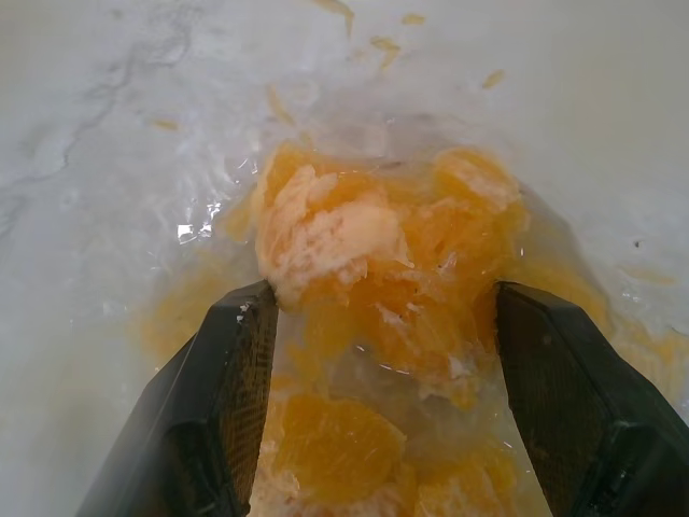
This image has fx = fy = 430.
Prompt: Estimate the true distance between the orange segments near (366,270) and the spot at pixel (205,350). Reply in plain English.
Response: Somewhere around 0.034 m.

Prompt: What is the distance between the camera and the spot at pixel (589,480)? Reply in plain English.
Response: Roughly 0.065 m from the viewpoint.

